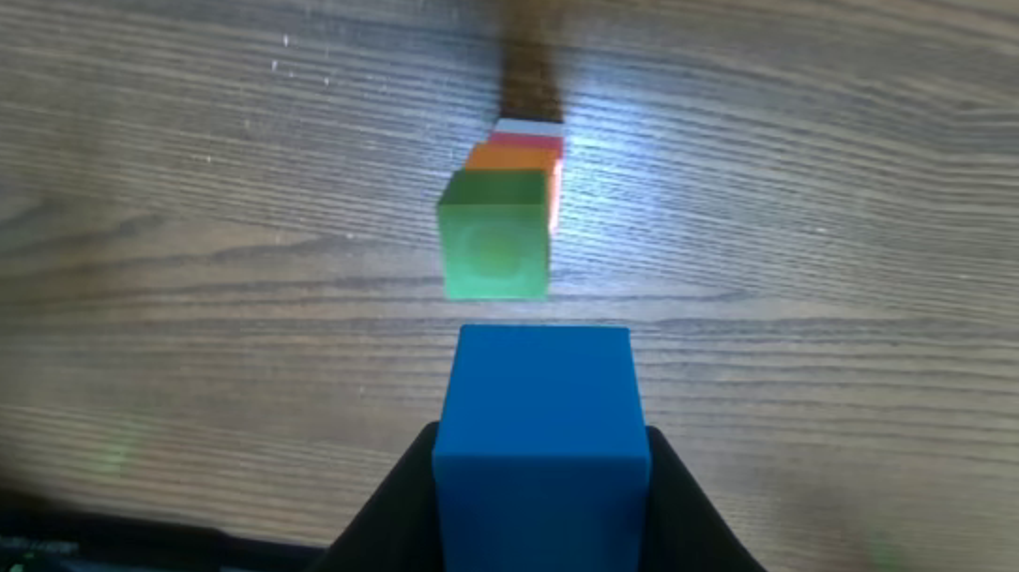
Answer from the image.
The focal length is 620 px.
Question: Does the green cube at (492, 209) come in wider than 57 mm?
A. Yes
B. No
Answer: B.

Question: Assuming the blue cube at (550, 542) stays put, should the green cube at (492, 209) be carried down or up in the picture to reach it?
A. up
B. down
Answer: B.

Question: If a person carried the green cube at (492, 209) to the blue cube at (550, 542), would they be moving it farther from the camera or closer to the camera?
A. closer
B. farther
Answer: A.

